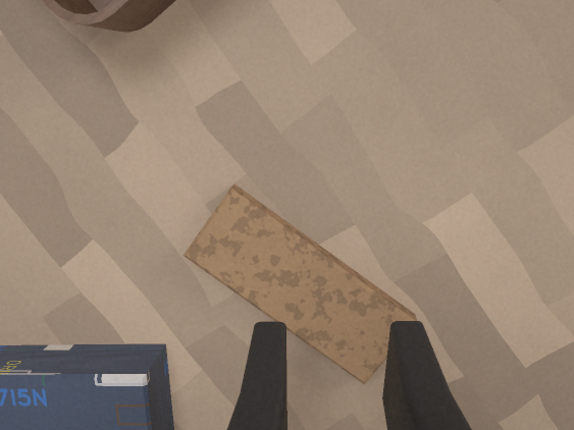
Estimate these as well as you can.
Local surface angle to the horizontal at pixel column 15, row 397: 0 degrees
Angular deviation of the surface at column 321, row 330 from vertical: 90 degrees
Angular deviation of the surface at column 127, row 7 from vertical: 1 degree
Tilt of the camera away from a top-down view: 13 degrees
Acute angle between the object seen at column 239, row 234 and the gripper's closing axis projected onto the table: 36 degrees
